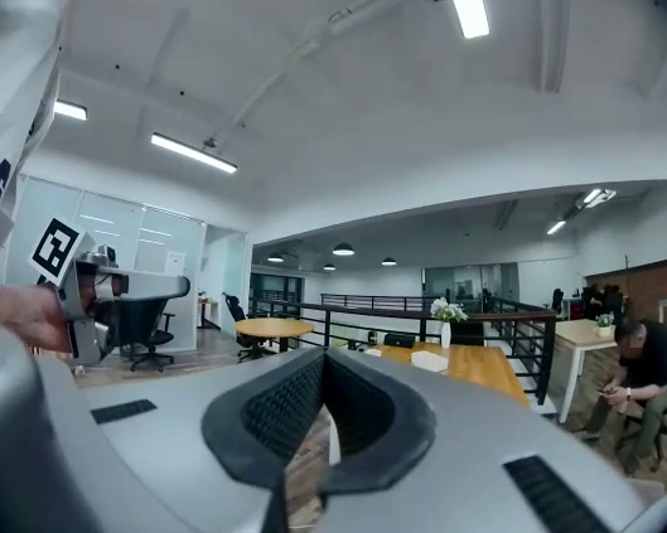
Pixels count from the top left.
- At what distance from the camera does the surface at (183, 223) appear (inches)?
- 112.7 in
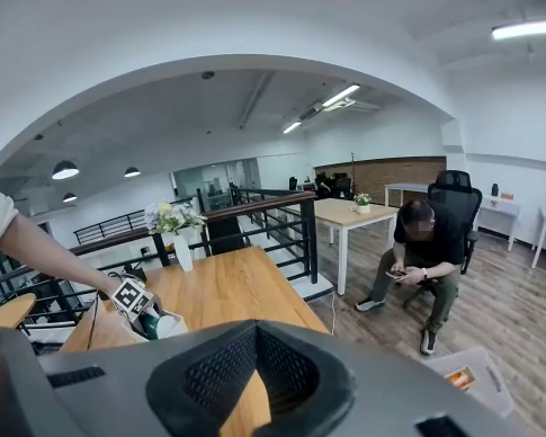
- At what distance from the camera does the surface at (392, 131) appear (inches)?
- 147.1 in
